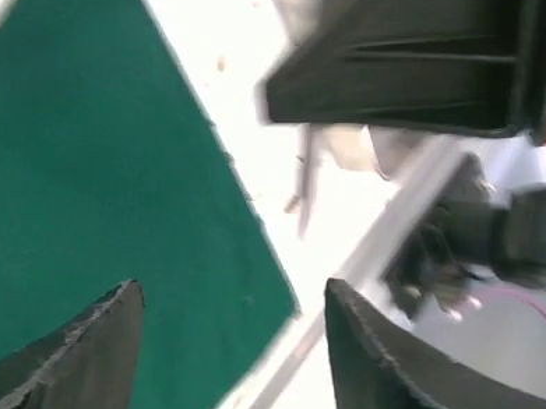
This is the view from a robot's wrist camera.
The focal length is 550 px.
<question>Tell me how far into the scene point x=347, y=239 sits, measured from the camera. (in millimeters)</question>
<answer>472 millimeters</answer>
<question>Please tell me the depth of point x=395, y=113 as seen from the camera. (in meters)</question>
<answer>0.173 meters</answer>
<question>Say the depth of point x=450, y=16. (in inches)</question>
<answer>6.1 inches</answer>
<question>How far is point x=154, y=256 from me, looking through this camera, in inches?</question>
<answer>13.1 inches</answer>
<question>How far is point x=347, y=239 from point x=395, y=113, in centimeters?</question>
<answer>30.6 centimeters</answer>
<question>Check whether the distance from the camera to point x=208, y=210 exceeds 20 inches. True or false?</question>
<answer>false</answer>
